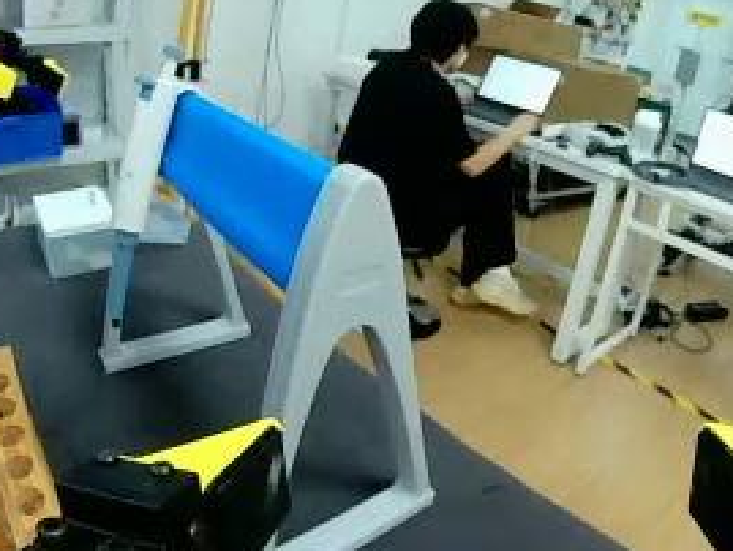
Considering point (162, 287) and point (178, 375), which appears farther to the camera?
point (162, 287)

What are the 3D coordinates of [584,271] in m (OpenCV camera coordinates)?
(0.721, -0.009, 1.819)

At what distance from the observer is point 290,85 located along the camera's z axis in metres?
2.803

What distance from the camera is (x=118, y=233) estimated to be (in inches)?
17.00

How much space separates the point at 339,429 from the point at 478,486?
0.130 m

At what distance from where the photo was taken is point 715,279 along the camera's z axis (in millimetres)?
2744

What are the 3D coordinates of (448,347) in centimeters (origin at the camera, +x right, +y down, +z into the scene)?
(28.9, 26.0, 204.9)

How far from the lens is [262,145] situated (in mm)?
319

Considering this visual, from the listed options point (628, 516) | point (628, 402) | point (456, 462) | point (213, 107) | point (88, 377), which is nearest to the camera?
point (213, 107)

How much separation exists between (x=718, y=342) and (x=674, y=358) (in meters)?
0.338

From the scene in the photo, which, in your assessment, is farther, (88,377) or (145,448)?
(88,377)

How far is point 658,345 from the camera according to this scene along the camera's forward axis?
213.1 centimetres

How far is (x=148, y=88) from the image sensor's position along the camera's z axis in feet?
1.304

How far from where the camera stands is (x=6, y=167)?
1623mm

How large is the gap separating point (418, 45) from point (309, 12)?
1147 millimetres

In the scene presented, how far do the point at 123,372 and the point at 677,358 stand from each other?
6.919 ft

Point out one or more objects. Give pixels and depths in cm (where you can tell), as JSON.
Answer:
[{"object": "wooden rack", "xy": [14, 451]}, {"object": "blue-barred stand", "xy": [260, 205], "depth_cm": 31.4}]

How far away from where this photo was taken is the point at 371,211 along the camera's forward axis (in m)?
0.268
